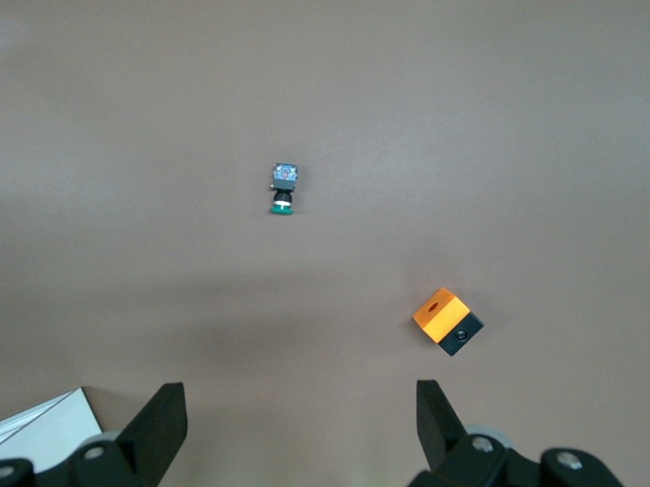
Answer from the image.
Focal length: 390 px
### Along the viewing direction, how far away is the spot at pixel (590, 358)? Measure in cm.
67.8 cm

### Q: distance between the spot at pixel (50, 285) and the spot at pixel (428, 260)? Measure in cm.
64.5 cm

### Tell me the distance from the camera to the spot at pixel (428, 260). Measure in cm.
66.2 cm

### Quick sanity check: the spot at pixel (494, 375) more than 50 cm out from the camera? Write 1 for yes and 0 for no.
1

